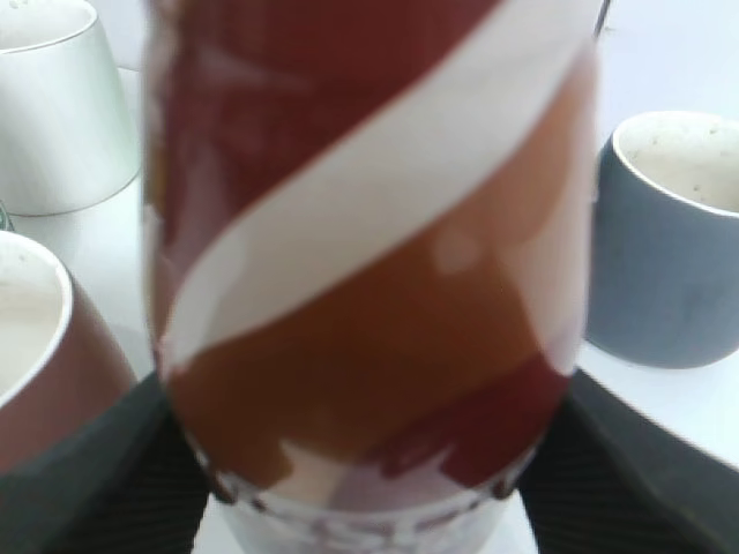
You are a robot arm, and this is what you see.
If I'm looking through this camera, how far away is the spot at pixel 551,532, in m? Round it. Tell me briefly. Relative to the camera, the spot at pixel 551,532 sits at a depth of 0.09 metres.
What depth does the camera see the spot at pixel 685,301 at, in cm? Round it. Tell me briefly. Along the camera's viewing axis, the spot at pixel 685,301 is 21 centimetres out.
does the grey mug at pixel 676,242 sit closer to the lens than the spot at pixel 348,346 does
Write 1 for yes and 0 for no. 0
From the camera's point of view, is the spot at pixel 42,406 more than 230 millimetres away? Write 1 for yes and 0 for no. 0
